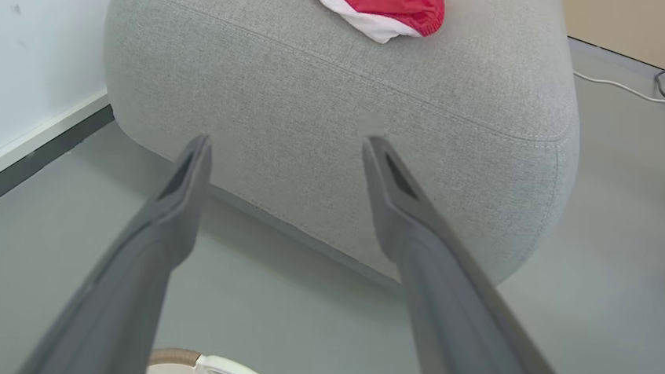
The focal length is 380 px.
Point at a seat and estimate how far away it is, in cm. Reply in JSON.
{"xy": [331, 72], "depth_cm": 35.7}
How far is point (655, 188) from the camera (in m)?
0.76
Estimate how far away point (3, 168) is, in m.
0.51
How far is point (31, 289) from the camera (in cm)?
44.8
